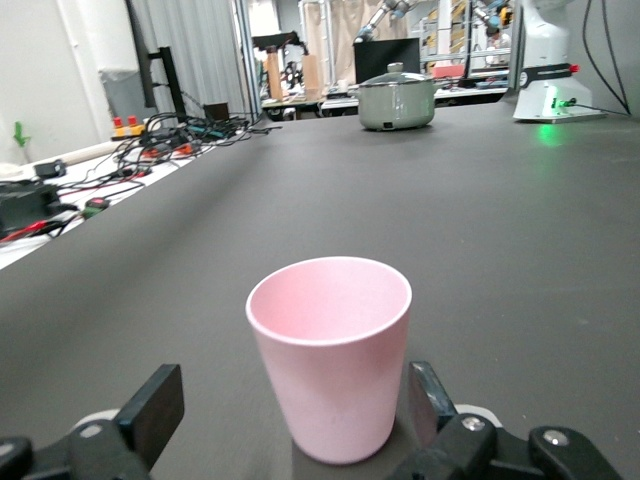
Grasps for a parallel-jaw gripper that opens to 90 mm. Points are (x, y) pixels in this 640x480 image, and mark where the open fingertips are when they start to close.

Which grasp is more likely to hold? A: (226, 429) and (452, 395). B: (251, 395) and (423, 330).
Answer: B

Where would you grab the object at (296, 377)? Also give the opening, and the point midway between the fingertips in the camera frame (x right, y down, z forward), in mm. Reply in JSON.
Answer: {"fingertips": [[243, 354], [425, 334]], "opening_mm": 90, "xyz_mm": [5, 49, 190]}

